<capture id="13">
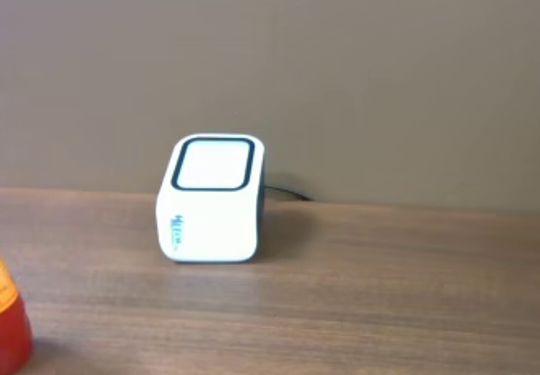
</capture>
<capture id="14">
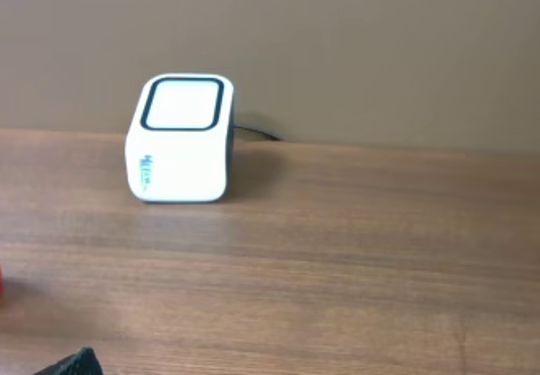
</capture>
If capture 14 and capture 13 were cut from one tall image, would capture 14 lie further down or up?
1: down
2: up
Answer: 1
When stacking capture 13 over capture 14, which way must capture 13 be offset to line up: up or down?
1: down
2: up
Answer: 2
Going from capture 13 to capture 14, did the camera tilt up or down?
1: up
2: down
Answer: 2
